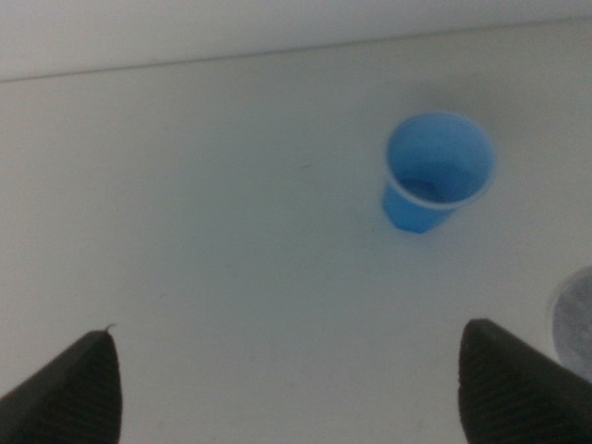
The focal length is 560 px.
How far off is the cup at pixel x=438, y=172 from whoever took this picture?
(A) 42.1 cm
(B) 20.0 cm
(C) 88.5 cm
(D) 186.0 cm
(A)
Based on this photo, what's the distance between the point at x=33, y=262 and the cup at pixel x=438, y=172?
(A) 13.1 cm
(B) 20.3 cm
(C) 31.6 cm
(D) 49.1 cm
(C)
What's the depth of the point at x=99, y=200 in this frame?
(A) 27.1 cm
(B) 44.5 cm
(B)
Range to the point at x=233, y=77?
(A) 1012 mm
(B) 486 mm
(B)
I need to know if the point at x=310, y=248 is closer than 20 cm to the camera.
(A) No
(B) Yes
(A)
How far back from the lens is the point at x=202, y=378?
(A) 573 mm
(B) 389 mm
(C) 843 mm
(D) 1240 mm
(B)
